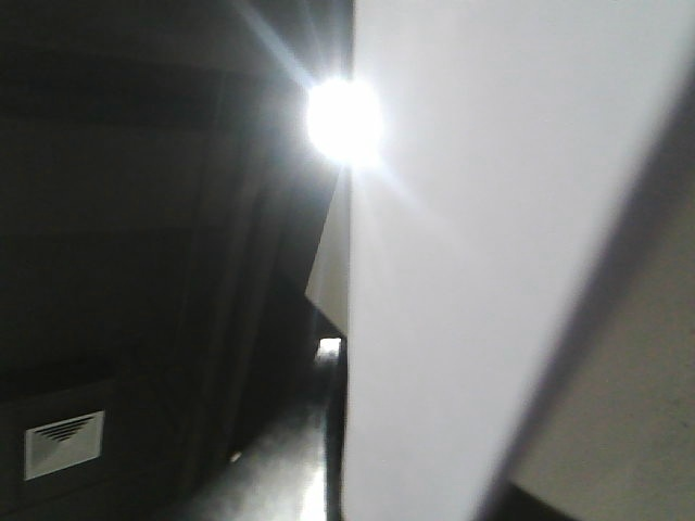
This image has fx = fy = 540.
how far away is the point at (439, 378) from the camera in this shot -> around 6.4 centimetres
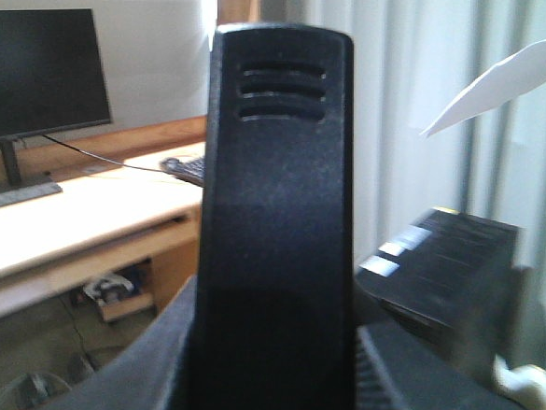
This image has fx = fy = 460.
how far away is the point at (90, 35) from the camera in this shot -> around 118.2 centimetres
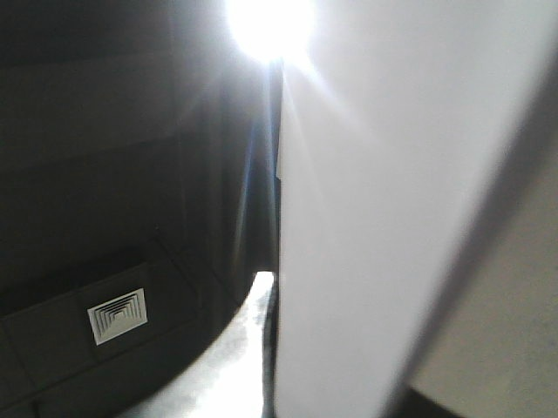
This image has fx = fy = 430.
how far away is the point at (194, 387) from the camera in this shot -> around 7.4 centimetres
